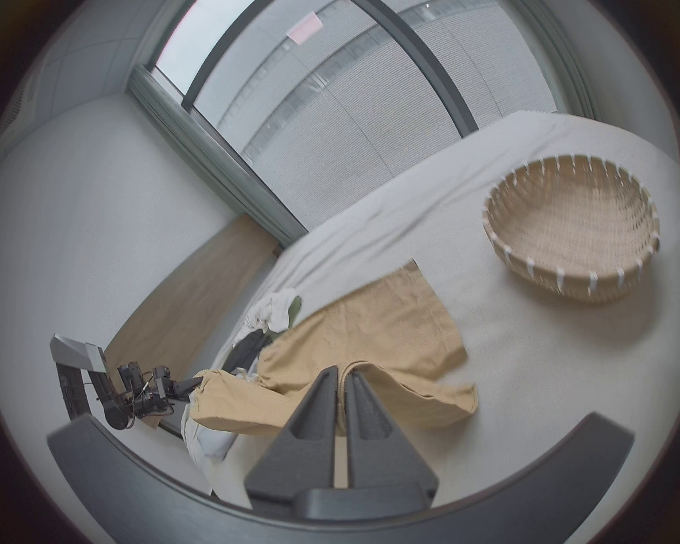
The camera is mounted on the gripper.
distance from camera to the point at (220, 152)?
Roughly 41.1 in from the viewpoint.
Can you tell how far the point at (303, 113) is from the camera?
Looks like 37.8 in.
distance camera the point at (181, 220)
Roughly 39.0 in.
How far is the point at (287, 165) from where the picture was taken?
Depth: 47.6 in.
what is distance of the point at (374, 128) to the camera
Close to 37.5 in.
Estimate the distance between the camera and the point at (278, 268).
Around 46.6 in.
The point at (280, 150): less than 71 in from camera? Write 1 for yes and 0 for no.
1
